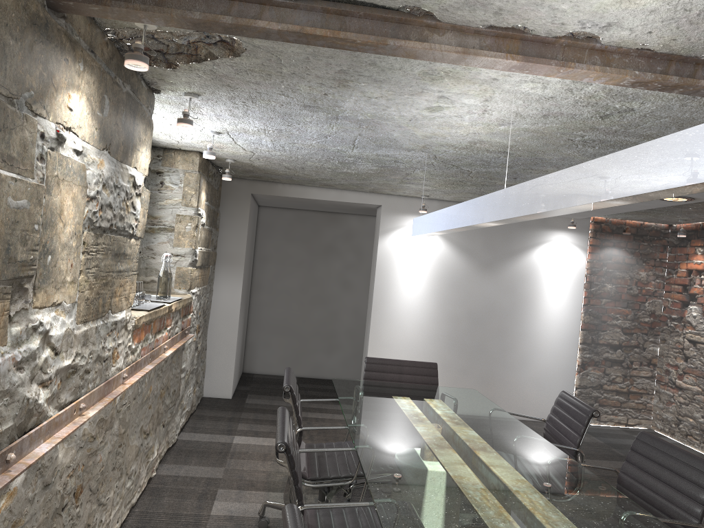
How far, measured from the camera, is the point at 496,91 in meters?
2.41

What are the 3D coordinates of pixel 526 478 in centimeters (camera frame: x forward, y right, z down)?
(220, 63, 77)

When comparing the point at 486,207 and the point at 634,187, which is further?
the point at 486,207

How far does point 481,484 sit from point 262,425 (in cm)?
330

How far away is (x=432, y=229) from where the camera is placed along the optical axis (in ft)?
10.7

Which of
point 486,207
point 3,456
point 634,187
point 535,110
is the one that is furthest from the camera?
point 535,110

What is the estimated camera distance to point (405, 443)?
249 centimetres

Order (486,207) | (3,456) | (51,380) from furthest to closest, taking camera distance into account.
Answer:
(486,207) → (51,380) → (3,456)

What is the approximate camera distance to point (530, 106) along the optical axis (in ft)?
8.39

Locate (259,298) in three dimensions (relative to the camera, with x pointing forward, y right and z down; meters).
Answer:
(7.32, -1.11, 0.41)

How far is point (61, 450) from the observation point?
215 cm

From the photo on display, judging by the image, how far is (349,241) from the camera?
24.3ft

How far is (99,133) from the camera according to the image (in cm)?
218

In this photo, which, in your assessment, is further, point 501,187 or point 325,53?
point 501,187

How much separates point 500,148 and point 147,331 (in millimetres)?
2177

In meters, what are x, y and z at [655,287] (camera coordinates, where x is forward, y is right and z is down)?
(5.07, 2.52, 0.19)

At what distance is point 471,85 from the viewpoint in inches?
92.9

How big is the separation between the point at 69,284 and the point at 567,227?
5.31 meters

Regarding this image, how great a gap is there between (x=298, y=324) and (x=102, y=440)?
4.84 metres

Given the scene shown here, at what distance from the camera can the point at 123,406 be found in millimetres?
2896

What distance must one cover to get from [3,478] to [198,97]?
1913 millimetres

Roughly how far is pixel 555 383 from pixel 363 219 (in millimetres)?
2877

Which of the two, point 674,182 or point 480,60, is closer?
point 674,182
